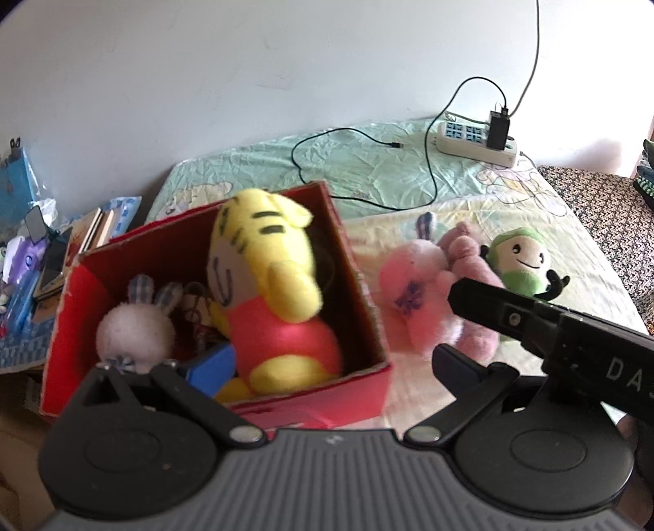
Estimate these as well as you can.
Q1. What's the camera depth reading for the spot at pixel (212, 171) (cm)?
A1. 56.2 cm

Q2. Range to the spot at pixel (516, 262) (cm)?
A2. 27.7 cm

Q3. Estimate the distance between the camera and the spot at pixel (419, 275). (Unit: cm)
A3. 27.7 cm

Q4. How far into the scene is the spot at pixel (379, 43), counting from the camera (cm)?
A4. 48.4 cm

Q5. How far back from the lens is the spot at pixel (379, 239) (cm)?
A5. 39.2 cm

